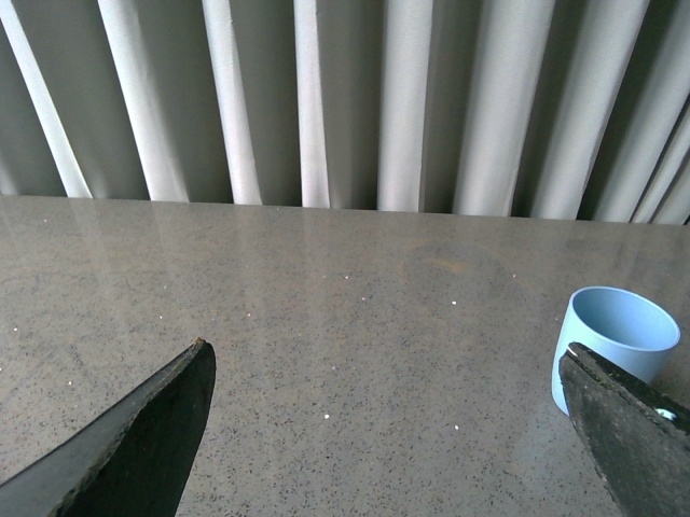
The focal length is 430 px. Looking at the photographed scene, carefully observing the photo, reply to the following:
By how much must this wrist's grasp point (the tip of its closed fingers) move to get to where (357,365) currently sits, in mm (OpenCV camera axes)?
(4, 79, 326)

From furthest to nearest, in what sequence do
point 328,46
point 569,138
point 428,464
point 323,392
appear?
1. point 569,138
2. point 328,46
3. point 323,392
4. point 428,464

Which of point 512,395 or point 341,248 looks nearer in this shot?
point 512,395

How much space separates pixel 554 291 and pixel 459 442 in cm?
27.6

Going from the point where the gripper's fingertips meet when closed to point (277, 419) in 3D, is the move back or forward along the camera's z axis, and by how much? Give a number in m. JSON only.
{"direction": "forward", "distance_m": 0.269}

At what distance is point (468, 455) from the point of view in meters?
0.34

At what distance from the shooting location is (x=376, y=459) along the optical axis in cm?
34.1

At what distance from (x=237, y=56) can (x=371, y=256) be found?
0.34 meters

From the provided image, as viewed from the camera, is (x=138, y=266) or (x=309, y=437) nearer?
(x=309, y=437)

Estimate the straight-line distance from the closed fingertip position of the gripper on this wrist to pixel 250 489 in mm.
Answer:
273

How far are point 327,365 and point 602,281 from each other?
38.9 cm

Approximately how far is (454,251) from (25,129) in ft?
2.42

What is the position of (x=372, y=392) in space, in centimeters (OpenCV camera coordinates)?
(2.6, 11.9, 39.9)

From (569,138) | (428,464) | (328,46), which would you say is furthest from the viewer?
(569,138)

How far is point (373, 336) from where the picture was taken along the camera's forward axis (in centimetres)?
46.5

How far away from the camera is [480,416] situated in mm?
378

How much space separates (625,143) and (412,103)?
1.108 feet

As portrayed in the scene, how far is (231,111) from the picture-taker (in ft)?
2.14

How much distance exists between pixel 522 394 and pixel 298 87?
0.50m

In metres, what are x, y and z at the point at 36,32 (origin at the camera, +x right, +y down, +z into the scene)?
(-0.438, -0.329, 0.606)

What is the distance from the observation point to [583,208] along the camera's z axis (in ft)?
2.40

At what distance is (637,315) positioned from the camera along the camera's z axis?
14.05 inches

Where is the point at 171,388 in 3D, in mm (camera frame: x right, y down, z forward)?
(-32, 23, 80)

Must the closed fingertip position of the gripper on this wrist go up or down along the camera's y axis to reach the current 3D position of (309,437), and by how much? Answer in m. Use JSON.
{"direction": "down", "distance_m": 0.123}

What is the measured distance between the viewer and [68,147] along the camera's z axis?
70.2cm

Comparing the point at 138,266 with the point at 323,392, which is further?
the point at 138,266

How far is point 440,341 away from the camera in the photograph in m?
0.46
